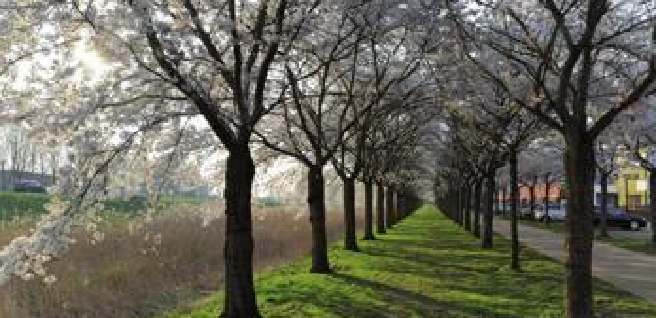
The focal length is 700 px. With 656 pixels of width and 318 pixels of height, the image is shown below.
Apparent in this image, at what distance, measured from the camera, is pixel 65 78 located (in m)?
10.3

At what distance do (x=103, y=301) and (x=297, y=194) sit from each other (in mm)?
14457

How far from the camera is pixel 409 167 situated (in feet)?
149

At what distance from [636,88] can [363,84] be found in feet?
32.6

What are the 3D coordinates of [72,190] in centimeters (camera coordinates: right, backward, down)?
(-325, -975, 37)

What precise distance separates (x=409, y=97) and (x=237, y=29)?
1137 cm

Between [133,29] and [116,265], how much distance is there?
7690 mm

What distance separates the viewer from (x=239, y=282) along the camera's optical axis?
32.6 feet

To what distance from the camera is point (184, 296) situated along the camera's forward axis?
47.4ft

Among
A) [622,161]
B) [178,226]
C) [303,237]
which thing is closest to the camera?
[178,226]

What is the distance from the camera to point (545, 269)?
50.7ft

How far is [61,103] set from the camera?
10.2 metres

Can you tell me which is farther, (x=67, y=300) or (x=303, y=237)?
(x=303, y=237)

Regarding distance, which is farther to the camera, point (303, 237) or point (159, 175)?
point (303, 237)

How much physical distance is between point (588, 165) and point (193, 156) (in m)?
9.05

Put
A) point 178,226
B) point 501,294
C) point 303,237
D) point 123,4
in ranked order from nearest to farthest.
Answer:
point 123,4, point 501,294, point 178,226, point 303,237

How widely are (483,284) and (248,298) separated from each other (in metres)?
5.08

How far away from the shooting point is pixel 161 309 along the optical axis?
13.1 metres

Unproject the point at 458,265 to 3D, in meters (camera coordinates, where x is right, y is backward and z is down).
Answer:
(3.15, -16.62, 2.55)

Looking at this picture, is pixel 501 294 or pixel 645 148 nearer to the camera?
pixel 501 294

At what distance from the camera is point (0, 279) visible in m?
8.64

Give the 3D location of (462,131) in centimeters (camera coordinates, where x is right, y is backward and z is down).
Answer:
(470, -2389, -95)

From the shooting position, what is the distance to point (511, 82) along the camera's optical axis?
14325 mm
